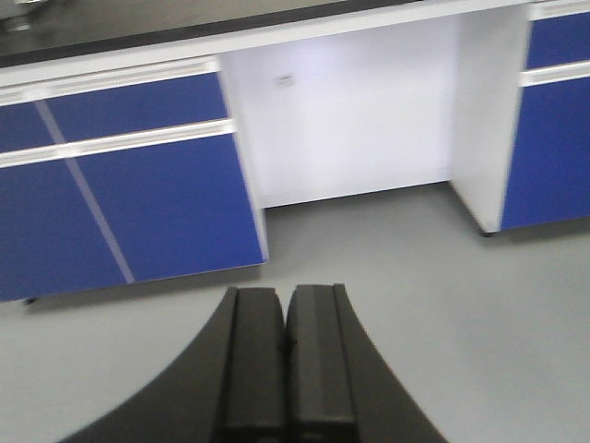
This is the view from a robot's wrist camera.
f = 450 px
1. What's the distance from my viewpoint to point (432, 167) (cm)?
154 centimeters
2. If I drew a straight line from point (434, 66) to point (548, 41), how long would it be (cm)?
39 centimeters
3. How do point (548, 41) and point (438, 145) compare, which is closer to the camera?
point (548, 41)
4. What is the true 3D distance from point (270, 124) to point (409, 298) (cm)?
65 centimeters
